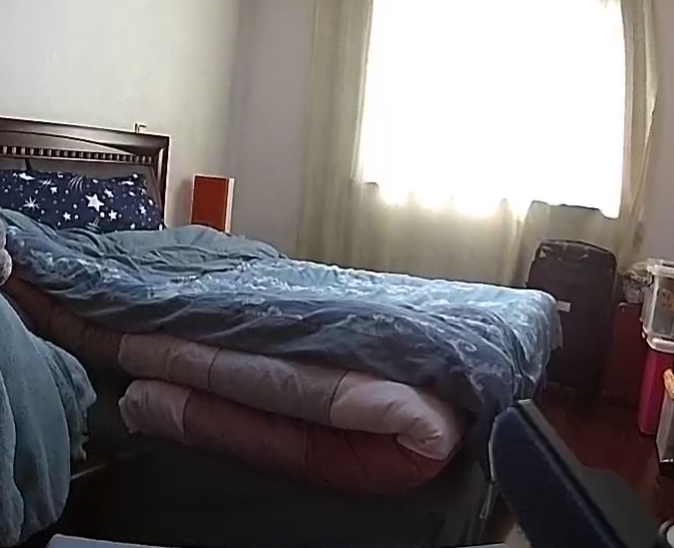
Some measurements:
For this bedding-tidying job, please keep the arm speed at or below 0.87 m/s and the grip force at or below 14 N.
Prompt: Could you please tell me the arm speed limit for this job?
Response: 0.87 m/s

Prompt: Need to know if point x=89, y=14 is further from the camera than the bed seen at x=295, y=332. (Y/N)
Response: Y.

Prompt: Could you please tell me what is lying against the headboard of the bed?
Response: A dark blue pillow is lying against the headboard.

Prompt: Could you estimate how far point x=54, y=122 is from the camera? [m]
Response: 2.44

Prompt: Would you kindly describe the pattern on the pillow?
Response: The pillow has a pattern of white stars.

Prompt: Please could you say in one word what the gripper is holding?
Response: Nothing

